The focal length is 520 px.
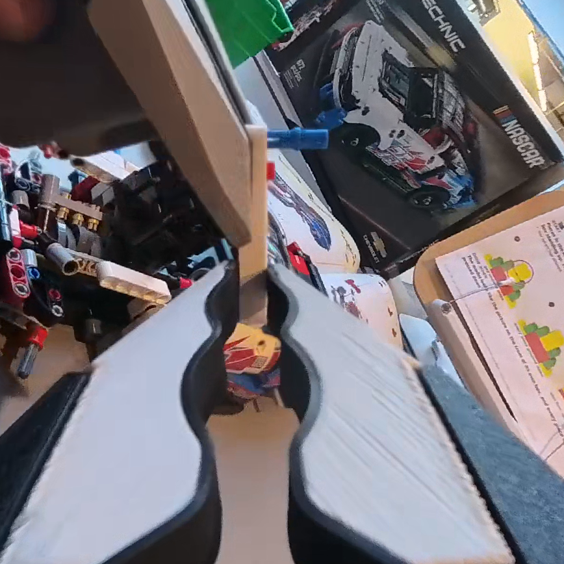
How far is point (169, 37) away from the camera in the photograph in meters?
0.115

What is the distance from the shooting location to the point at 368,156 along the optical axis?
0.782 metres

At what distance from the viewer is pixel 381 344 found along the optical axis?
0.343 feet

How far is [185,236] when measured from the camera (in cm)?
22.6

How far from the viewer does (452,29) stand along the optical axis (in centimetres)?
74.5

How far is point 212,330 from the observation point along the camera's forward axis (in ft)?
0.349

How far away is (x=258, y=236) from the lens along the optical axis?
0.145 metres

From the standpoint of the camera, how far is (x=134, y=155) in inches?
14.74

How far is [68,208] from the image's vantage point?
23.6 cm
